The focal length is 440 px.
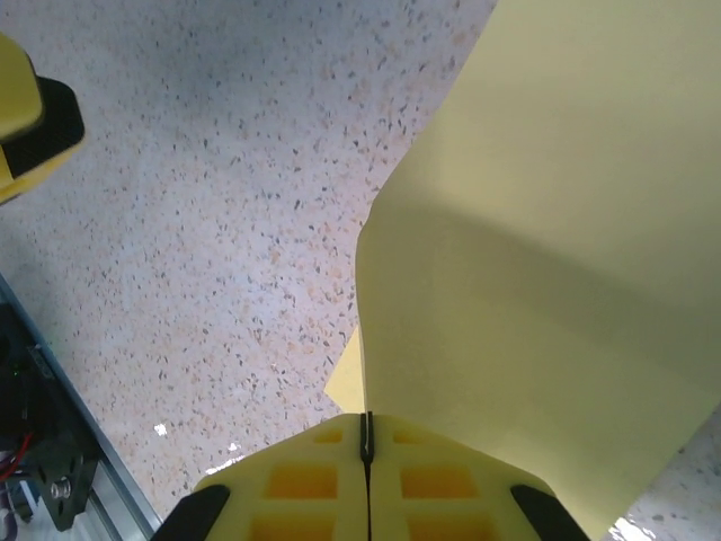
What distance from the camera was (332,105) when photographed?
17.1 centimetres

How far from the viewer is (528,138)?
12.5 centimetres

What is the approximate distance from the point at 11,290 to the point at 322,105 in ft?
1.192

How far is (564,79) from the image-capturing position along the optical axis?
11.9cm

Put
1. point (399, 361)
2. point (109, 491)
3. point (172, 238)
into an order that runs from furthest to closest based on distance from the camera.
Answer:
point (109, 491), point (172, 238), point (399, 361)

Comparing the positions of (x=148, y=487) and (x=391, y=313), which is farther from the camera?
(x=148, y=487)

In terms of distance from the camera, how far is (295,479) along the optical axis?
2.73 inches

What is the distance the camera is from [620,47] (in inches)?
4.41

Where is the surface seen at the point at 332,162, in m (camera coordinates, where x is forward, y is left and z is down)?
(0.170, 0.011, -0.043)

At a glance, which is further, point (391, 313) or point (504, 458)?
point (391, 313)

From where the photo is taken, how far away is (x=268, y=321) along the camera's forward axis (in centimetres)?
18.9

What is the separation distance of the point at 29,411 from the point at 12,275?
0.138 m

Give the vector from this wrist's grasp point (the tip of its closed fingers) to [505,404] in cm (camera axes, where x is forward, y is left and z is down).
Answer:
(3.5, -4.0, 0.3)

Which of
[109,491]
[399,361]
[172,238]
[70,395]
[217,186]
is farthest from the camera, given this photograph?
[70,395]

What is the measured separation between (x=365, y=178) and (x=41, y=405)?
29.9 centimetres

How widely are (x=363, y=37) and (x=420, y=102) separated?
0.126ft

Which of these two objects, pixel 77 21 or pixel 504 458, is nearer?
pixel 504 458

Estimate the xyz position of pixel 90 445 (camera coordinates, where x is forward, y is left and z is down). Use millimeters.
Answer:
(278, 173, 109)

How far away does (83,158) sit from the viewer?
300 mm

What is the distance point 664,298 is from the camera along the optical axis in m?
0.105

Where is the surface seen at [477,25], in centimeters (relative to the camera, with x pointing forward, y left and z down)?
(13.7, -3.6, -7.8)

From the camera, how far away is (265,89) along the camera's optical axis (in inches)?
7.62

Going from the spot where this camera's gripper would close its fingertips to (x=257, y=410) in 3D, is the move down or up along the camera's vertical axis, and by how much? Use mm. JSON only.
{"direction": "down", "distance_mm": 25}

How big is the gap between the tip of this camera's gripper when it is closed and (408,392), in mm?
56

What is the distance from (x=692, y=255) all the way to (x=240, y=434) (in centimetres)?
18.0

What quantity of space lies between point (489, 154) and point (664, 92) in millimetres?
45

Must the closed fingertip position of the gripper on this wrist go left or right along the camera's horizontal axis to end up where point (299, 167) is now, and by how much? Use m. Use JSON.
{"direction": "left", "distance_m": 0.027}
